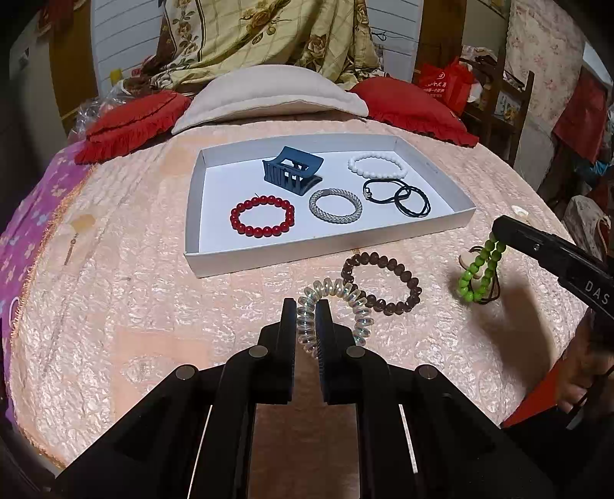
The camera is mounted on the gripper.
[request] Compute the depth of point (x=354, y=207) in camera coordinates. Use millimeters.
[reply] 269 mm
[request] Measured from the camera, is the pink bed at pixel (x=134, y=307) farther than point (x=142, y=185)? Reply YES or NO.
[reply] NO
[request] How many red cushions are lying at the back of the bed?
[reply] Two
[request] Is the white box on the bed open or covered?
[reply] The white box is open, with its contents visible.
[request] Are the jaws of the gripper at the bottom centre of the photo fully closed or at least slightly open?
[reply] Slightly open
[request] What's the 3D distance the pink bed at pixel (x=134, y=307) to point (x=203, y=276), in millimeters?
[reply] 76 mm
